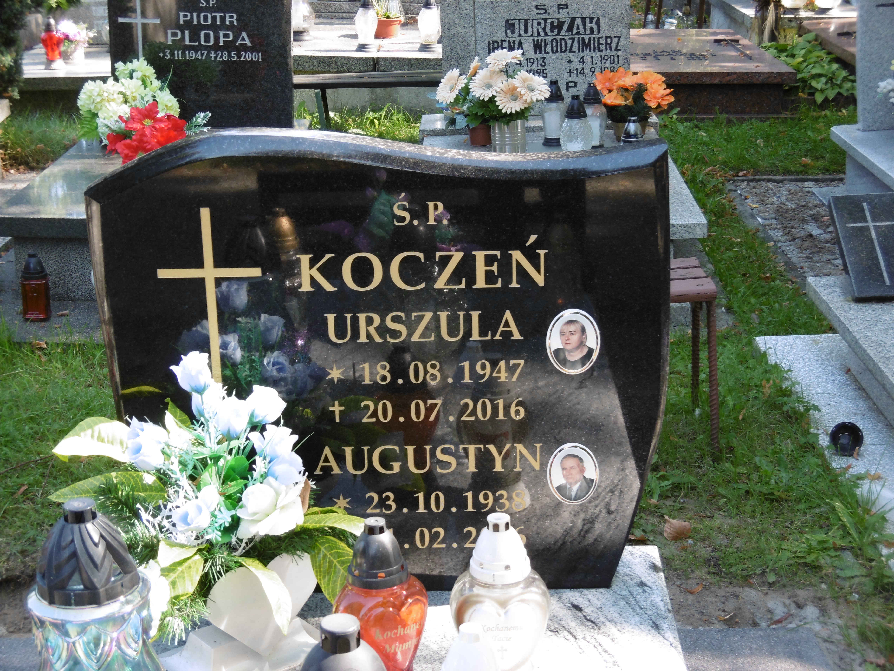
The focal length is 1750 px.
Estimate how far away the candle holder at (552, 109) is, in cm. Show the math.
Endpoints: (553, 80), (553, 146)
True span ~ 25.5 cm
Span in pixels = 146 - 80 = 66 px
Distance = focal length * true span / span in pixels = 1750 * 25.5 / 66 = 676.1 cm
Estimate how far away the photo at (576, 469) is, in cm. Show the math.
Endpoints: (572, 442), (572, 503)
True span ~ 10.2 cm
Span in pixels = 503 - 442 = 61 px
Distance = focal length * true span / span in pixels = 1750 * 10.2 / 61 = 292.6 cm
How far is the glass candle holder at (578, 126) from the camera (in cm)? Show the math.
Endpoints: (576, 95), (576, 150)
True span ~ 18.8 cm
Span in pixels = 150 - 95 = 55 px
Distance = focal length * true span / span in pixels = 1750 * 18.8 / 55 = 598.2 cm
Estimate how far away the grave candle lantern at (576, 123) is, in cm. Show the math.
Endpoints: (575, 95), (576, 150)
True span ~ 19.0 cm
Span in pixels = sqrt((576 - 575)**2 + (150 - 95)**2) = 55 px
Distance = focal length * true span / span in pixels = 1750 * 19.0 / 55 = 604.5 cm
